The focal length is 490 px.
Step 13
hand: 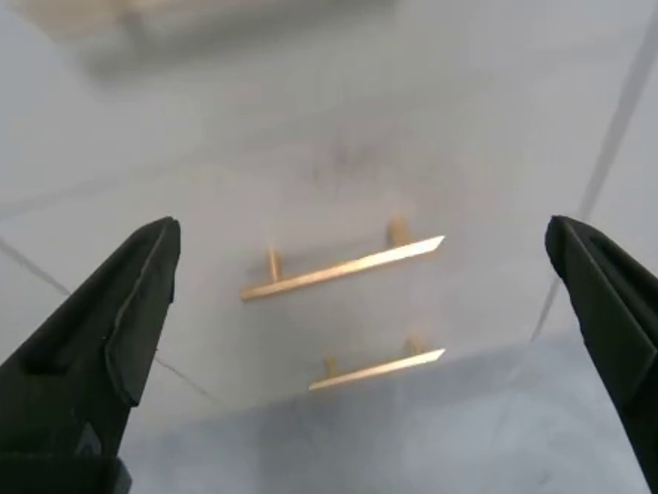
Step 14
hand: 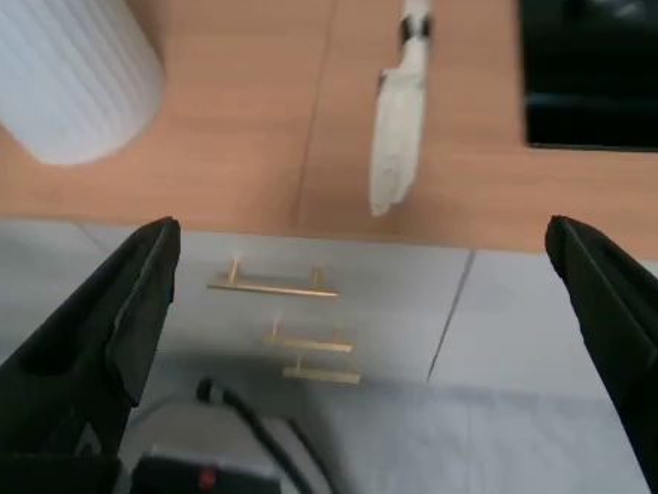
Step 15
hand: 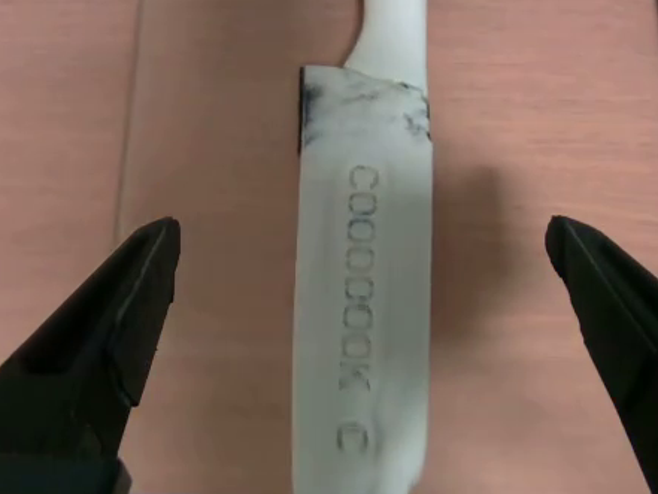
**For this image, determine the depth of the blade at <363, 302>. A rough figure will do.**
0.15 m.

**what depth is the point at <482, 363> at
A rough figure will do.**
0.16 m.

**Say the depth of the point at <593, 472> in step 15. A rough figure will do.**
0.16 m.

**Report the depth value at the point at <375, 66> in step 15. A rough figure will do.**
0.17 m.

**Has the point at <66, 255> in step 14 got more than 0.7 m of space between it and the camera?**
No.

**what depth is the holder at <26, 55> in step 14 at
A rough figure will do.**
0.34 m.

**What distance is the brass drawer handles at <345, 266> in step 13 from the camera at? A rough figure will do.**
0.36 m.

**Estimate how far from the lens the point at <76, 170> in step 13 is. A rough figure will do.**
0.25 m.

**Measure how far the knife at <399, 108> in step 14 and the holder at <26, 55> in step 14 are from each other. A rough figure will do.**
0.29 m.

